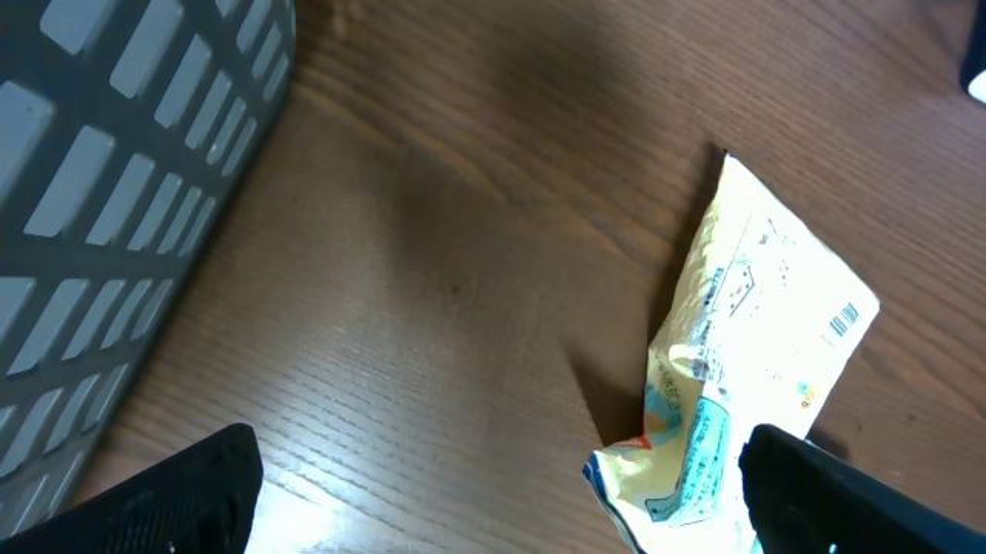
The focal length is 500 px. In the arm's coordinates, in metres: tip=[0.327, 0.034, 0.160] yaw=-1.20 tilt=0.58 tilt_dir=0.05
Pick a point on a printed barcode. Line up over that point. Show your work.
Printed barcode: at (843, 320)
Where the gripper would land: (430, 370)
Gap right in the image ≈ 0.214 m
Gap up in the image ≈ 0.027 m
Image right, in the arm's axes = (cos(yaw), sin(yaw)) = (cos(-1.20), sin(-1.20)) = (0.362, -0.932)
Image up, in the arm's axes = (-sin(yaw), cos(yaw)) = (0.932, 0.362)
Move = gap right × image right + gap up × image up = 0.214 × (0.362, -0.932) + 0.027 × (0.932, 0.362) = (0.103, -0.190) m
Goal = tip + move = (0.327, 0.034) + (0.103, -0.190) = (0.430, -0.156) m
Length of the move = √(0.103² + (-0.190)²) = 0.216 m
Lined up before moving (within 0.02 m)? 0.216 ≥ 0.02, so no
